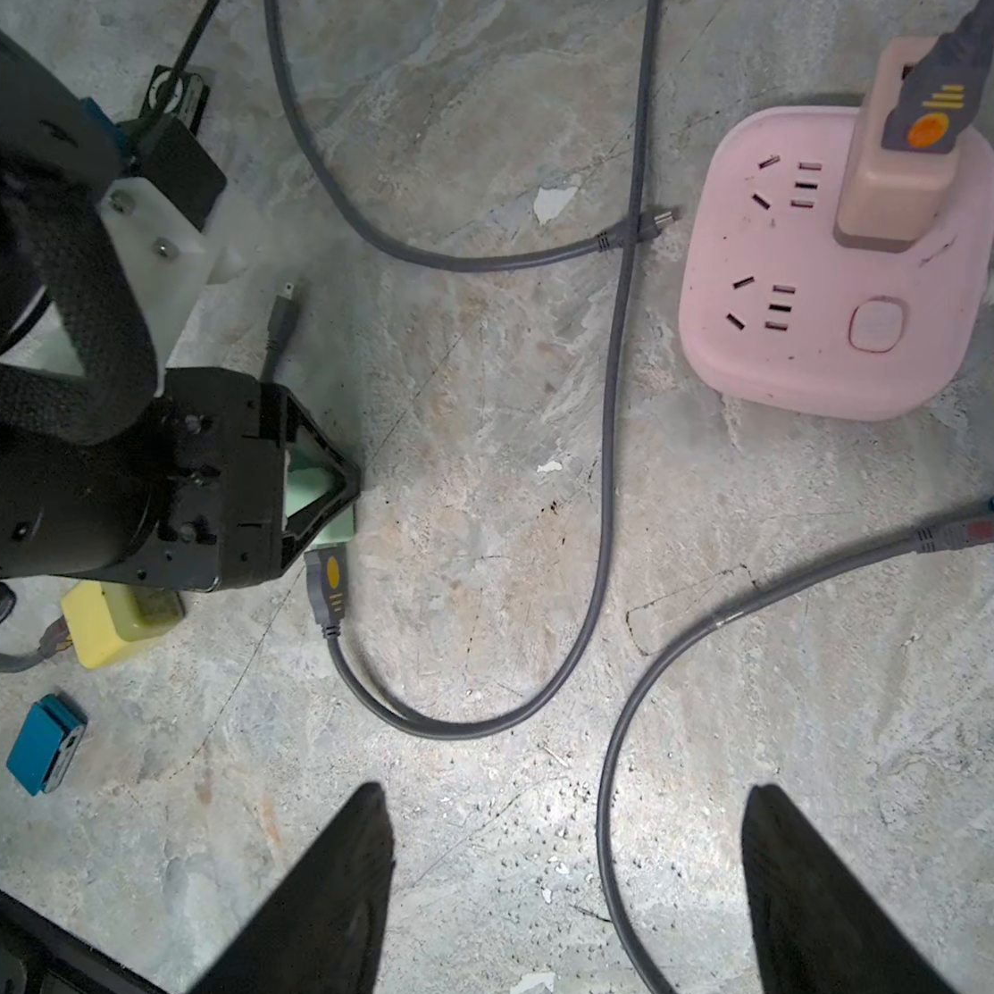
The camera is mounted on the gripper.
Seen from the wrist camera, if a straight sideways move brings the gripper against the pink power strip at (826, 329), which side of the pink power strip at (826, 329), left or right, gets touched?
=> Left.
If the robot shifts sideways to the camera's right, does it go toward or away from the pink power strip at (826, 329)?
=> Toward.
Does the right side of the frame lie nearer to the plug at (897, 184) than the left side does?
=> Yes.
